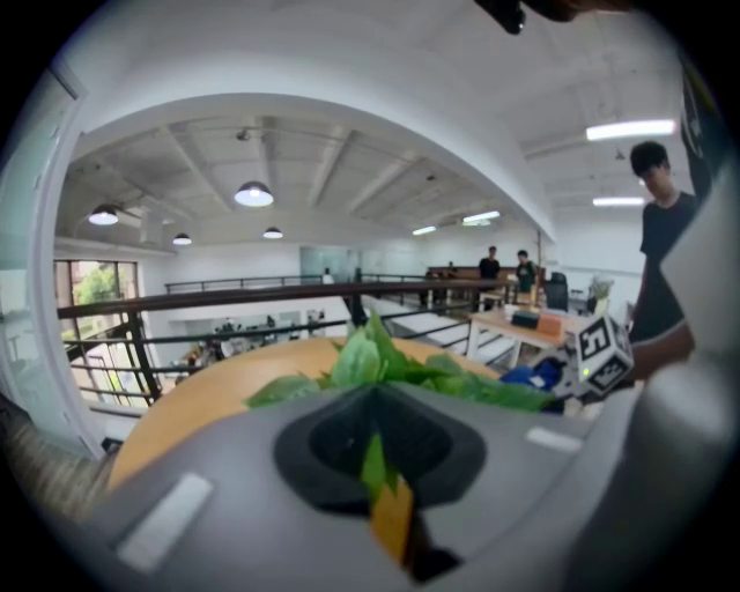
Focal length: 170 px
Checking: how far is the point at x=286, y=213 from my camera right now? Looks like 554.9 centimeters.
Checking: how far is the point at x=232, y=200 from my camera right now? Looks like 424.0 centimeters.
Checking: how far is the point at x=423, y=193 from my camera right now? Looks like 466.5 centimeters.
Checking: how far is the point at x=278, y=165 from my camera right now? Looks like 327.3 centimeters.
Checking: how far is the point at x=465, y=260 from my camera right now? Looks like 623.2 centimeters.
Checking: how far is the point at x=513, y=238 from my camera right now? Looks like 478.4 centimeters.
